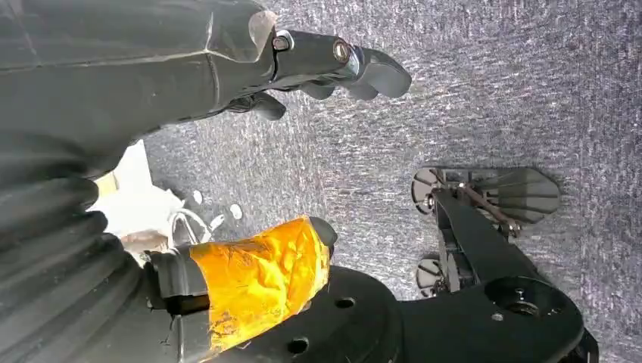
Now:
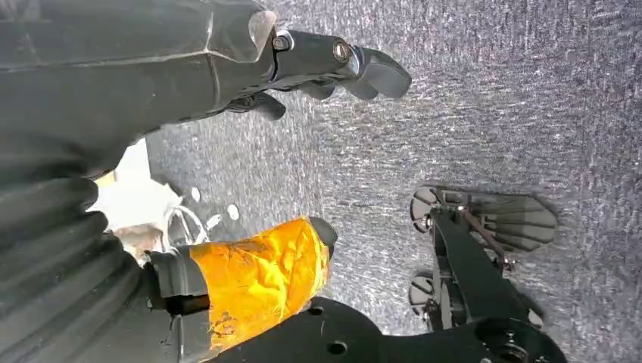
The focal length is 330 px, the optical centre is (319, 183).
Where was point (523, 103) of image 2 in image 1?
[517, 74]
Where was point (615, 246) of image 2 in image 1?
[620, 211]
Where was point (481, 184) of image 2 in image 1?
[481, 160]
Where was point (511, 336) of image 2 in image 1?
[521, 293]
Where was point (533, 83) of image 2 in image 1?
[525, 53]
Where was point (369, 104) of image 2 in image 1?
hidden
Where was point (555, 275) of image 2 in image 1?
[561, 245]
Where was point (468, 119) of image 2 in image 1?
[463, 96]
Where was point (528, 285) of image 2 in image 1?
[535, 258]
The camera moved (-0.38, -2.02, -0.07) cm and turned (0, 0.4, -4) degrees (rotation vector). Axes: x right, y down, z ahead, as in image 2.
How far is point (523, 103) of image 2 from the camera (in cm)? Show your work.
In image 1: (517, 74)
Lens distortion: small
Without the rotation = (517, 74) rotated by (0, -0.4, 4) degrees = (521, 88)
Parallax in y = 88 - 103 = -15 px
Pixels from centre = 88 - 183 = -95 px
Depth = (focal length · move down - pixels from centre · move ahead) / parallax = (330 · (-2.02) - (-95) · (-0.07)) / (-15) = (-666.6 - 6.65) / (-15) = -673.25 / (-15) = 44.9 cm
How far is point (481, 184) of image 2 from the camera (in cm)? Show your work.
In image 1: (481, 160)
Lens distortion: small
Without the rotation = (481, 160) rotated by (0, -0.4, 4) degrees = (479, 171)
Parallax in y = 171 - 184 = -13 px
Pixels from centre = 171 - 183 = -12 px
Depth = (focal length · move down - pixels from centre · move ahead) / parallax = (330 · (-2.02) - (-12) · (-0.07)) / (-13) = (-666.6 - 0.84) / (-13) = -667.44 / (-13) = 51.3 cm
